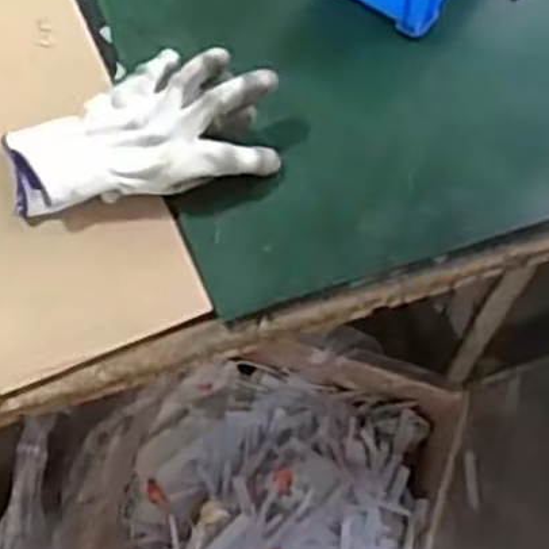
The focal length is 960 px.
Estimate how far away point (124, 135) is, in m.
0.606
